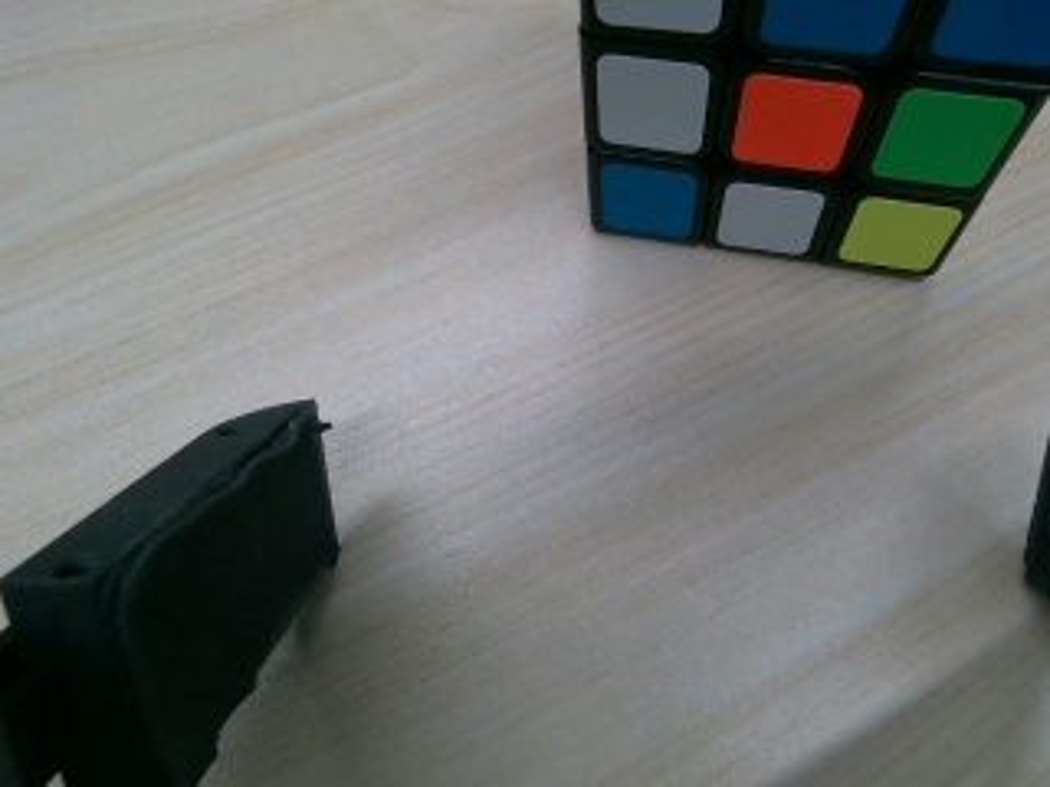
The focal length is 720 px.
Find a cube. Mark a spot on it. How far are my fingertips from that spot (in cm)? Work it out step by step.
Where the fingertips would meet: pixel (677, 441), depth ≈ 11.4 cm
Cube: pixel (808, 122), depth ≈ 9.2 cm
Forward = object depth − fingertip depth = 9.2 − 11.4 = -2.2 cm
Right of the fingertips ≈ 1.5 cm
Down from the fingertips ≈ -4.3 cm
Distance = √(forward² + right² + down²) = √((-2.2)² + 1.5² + (-4.3)²) = 5.1 cm
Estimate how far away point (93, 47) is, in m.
0.14
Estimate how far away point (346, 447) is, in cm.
10.4
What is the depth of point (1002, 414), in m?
0.11
